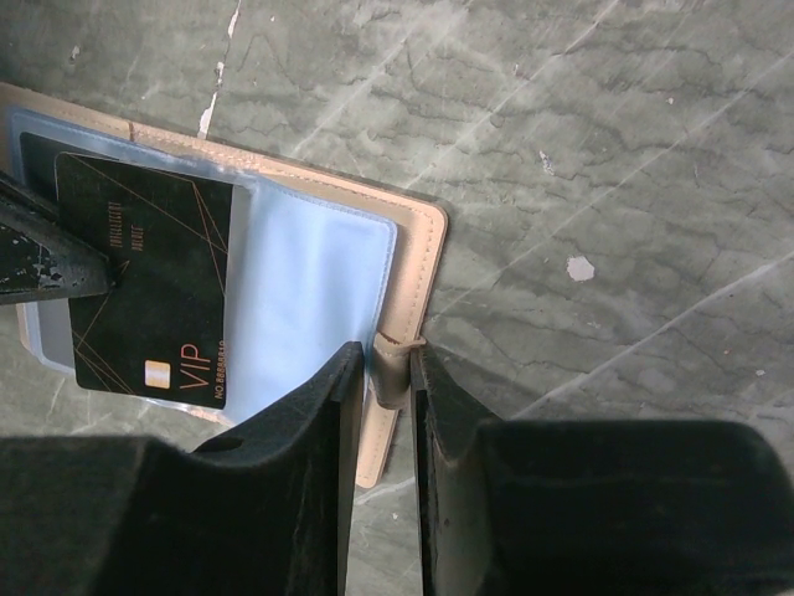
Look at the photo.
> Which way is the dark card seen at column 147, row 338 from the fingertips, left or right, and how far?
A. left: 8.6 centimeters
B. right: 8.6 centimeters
A
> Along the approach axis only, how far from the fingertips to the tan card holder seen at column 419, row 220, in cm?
2.1 centimeters
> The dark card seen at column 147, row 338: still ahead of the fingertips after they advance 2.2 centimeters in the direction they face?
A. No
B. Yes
A
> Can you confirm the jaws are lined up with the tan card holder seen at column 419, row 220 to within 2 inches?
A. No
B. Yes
B
